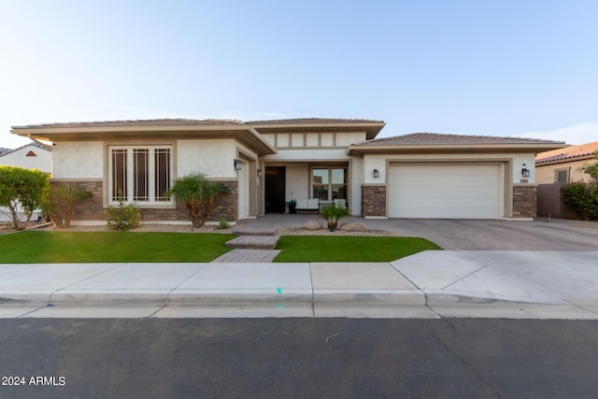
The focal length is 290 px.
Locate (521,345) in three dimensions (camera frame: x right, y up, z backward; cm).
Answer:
(236, -154, -308)

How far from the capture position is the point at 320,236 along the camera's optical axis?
28.7 ft

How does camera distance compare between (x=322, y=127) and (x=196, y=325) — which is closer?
(x=196, y=325)

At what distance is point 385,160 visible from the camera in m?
14.1

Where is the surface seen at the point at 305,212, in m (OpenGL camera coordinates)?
(0.36, -0.78, -17.34)

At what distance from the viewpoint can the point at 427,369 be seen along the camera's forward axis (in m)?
2.67

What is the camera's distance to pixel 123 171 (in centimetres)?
1120

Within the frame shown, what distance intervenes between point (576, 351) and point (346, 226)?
706cm

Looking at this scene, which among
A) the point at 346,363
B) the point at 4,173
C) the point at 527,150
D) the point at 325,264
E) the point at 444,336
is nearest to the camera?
the point at 346,363

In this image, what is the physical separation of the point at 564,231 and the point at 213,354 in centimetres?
1261

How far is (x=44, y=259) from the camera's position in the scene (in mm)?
6270

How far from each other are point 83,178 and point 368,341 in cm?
1224

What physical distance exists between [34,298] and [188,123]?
7.77 metres

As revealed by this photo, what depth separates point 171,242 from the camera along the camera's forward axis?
8016 mm

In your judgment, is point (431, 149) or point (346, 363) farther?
point (431, 149)

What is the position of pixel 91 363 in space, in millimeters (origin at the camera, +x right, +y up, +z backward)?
(-1965, -1554, -2756)

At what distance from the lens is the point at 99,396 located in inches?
90.9

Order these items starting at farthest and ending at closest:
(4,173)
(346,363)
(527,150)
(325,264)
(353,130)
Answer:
(353,130) > (527,150) > (4,173) > (325,264) > (346,363)

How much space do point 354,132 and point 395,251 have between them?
35.3 feet

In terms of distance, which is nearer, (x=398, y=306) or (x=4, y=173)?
(x=398, y=306)

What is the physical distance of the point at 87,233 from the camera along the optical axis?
9383mm

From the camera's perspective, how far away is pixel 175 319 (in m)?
3.71

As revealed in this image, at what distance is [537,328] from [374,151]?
1131 centimetres
